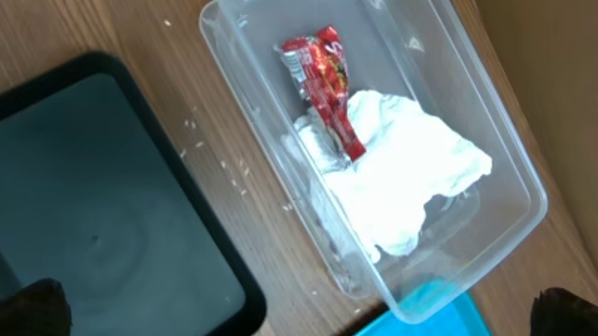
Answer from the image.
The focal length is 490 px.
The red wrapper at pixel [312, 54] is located 39 cm from the end effector's fingertips.
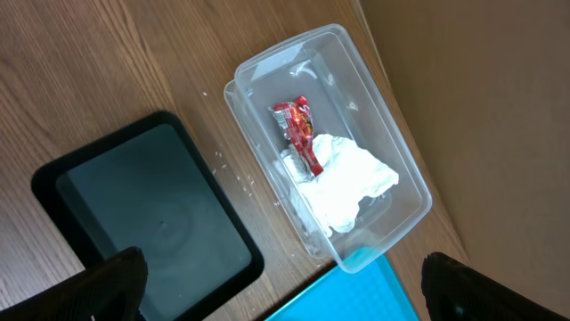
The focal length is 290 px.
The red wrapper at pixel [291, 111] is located 39 cm from the end effector's fingertips.
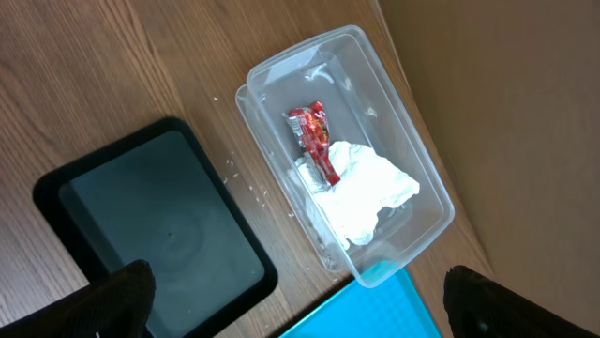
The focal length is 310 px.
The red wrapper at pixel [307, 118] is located 39 cm from the end effector's fingertips.
